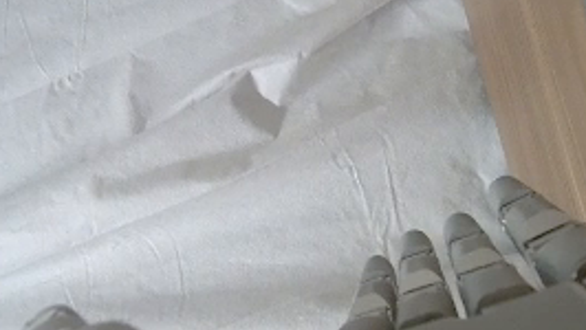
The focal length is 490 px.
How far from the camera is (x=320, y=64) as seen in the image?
580 mm

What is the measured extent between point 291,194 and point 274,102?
0.336 ft

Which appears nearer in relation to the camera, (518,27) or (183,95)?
(518,27)

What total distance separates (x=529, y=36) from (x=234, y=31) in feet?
1.107

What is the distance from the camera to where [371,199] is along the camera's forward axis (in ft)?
1.845

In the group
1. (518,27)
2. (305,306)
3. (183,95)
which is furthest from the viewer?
(183,95)

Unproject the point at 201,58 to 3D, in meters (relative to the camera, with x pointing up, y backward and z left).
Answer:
(0.120, -0.614, 0.115)

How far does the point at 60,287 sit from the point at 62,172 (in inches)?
5.21

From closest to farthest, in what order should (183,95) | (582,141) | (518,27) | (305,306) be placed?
(582,141), (518,27), (305,306), (183,95)

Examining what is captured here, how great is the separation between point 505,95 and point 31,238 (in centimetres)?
55.5

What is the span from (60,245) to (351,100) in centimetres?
38.5

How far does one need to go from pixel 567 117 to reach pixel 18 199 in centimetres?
60.3

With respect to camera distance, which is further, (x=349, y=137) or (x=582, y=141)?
(x=349, y=137)

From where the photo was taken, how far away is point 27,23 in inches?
25.93

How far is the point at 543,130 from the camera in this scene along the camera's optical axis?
0.418m

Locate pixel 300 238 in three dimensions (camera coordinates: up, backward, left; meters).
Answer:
(-0.080, -0.567, -0.008)

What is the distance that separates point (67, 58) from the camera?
2.124ft

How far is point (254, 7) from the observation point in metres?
0.613

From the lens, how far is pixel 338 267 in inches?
21.78

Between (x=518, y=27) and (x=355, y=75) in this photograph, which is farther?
(x=355, y=75)

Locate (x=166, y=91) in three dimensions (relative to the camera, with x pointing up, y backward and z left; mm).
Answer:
(83, -614, 160)

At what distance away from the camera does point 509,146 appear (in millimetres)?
502

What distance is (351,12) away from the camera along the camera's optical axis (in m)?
0.582
